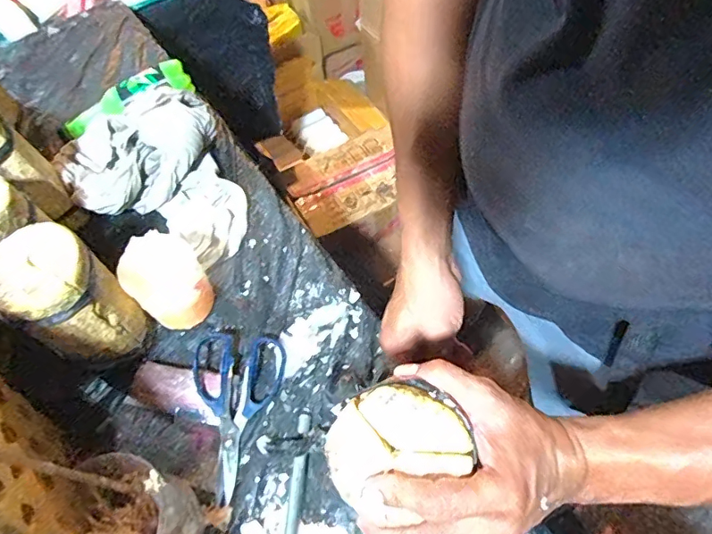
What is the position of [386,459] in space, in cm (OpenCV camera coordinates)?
(1.9, 11.9, 30.6)

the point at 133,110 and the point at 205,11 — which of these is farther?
the point at 205,11

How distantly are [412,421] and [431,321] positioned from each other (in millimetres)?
135

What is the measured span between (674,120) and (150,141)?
55.9cm

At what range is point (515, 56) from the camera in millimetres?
267

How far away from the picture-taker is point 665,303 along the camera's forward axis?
0.307m

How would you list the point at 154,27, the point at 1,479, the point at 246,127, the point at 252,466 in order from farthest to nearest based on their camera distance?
the point at 246,127, the point at 154,27, the point at 252,466, the point at 1,479

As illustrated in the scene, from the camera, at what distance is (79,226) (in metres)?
0.629

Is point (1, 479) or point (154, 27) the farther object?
point (154, 27)

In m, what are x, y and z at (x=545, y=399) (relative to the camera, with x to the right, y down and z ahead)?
(0.218, 0.153, 0.572)

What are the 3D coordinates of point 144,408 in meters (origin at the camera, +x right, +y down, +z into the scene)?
(-0.214, 0.143, 0.504)

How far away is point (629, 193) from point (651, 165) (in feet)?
0.063

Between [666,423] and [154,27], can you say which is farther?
[154,27]

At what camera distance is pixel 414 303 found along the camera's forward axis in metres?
0.430

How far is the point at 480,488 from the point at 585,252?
14.7 cm

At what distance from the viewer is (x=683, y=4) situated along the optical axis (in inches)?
7.40

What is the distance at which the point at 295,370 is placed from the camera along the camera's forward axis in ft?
1.706

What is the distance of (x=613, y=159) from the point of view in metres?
0.241

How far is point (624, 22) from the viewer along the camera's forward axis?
0.211 meters

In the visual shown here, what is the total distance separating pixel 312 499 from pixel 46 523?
21.4 centimetres

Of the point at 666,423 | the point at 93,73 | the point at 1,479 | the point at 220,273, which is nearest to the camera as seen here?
the point at 666,423

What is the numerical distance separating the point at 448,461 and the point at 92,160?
23.72 inches

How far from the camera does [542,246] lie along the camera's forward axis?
1.001ft
